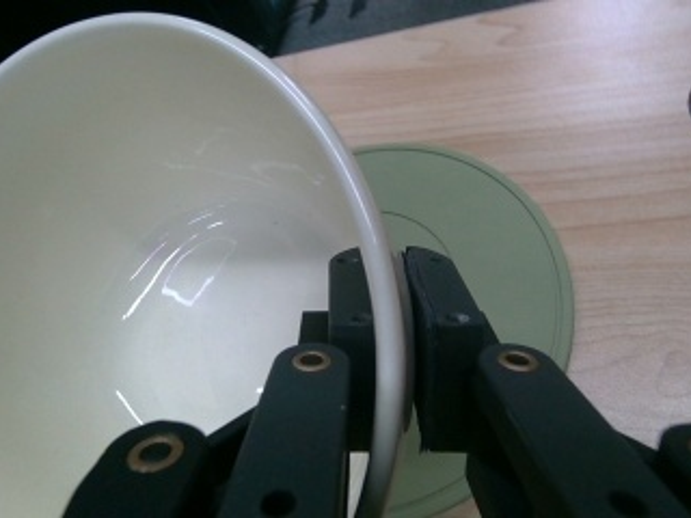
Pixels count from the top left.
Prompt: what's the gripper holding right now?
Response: it's gripping the rim of a white bowl.

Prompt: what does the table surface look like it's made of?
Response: wood or wood laminate

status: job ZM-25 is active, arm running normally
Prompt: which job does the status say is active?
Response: the active job is ZM-25.

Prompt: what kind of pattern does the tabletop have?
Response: light wood grain

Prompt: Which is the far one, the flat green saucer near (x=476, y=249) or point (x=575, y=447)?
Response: flat green saucer near (x=476, y=249)

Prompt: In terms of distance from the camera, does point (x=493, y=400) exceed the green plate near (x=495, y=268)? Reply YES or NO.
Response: NO

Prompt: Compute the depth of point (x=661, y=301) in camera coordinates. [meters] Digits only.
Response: 0.151

